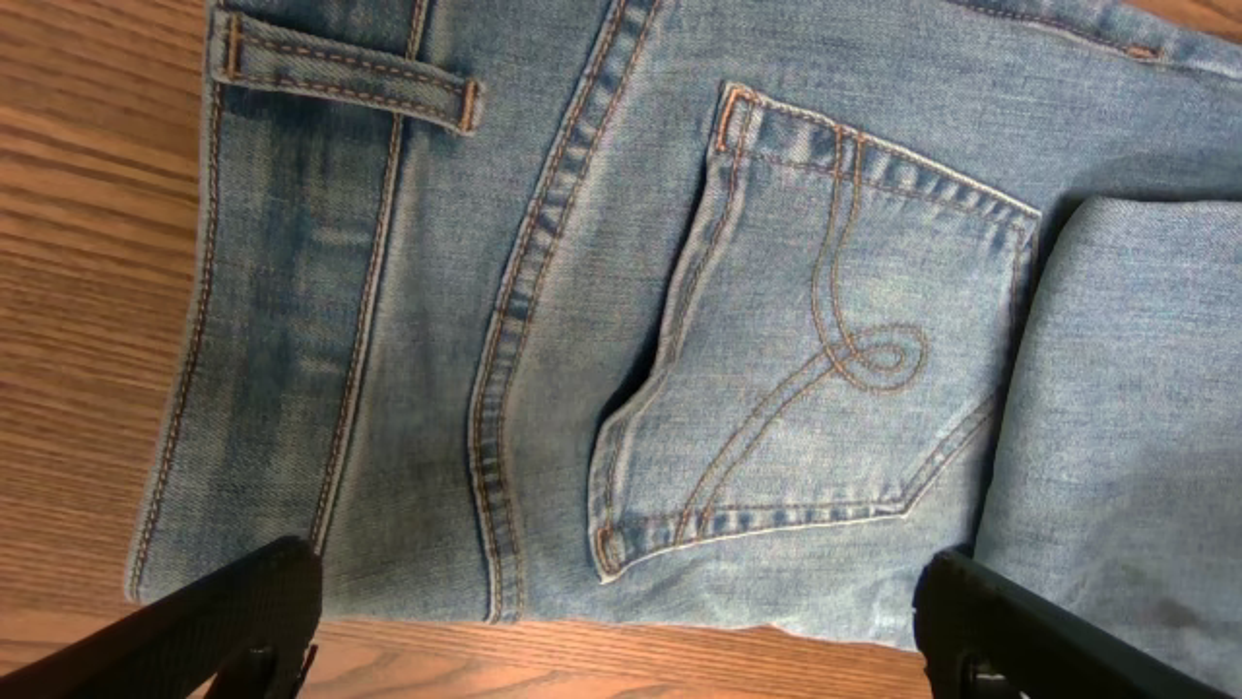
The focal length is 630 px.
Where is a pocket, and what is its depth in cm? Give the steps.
Pixel: (808, 406)
Opposite edges: (756, 533), (896, 146)
Apparent size = √((896 - 756)² + (533 - 146)²) = 412 px
Actual size ≈ 13.0 cm
Depth = focal length · actual size / apparent size = 630 · 13.0 / 412 = 19.9 cm
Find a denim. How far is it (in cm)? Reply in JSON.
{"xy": [627, 241], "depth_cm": 16.0}
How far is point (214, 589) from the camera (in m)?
0.074
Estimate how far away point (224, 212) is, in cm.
13.2
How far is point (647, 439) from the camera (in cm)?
19.5
